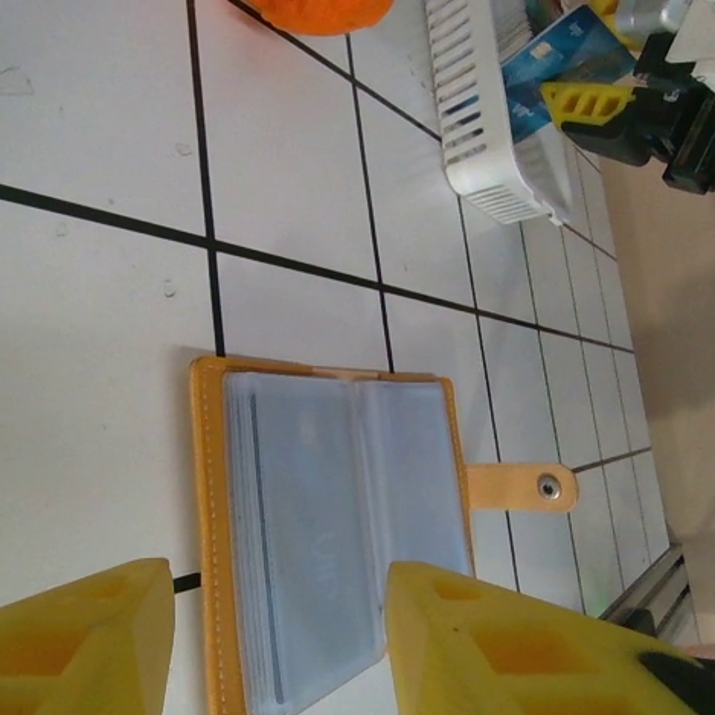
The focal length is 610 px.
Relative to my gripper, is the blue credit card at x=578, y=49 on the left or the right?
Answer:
Right
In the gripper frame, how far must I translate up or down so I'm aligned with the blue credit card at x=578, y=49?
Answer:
Up 0.083 m
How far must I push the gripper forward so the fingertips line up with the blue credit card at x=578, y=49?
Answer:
About 0.279 m
